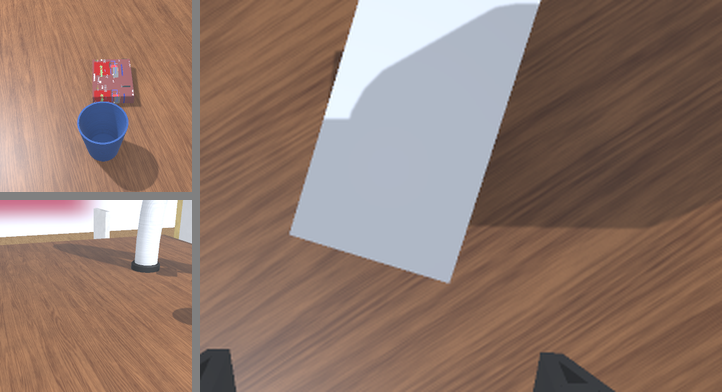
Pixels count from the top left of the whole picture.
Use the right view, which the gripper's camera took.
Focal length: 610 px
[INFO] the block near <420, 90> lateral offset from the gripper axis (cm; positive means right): +0.9
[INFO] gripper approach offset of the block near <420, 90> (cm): 6.0
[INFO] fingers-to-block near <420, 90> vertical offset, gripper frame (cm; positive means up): +3.9
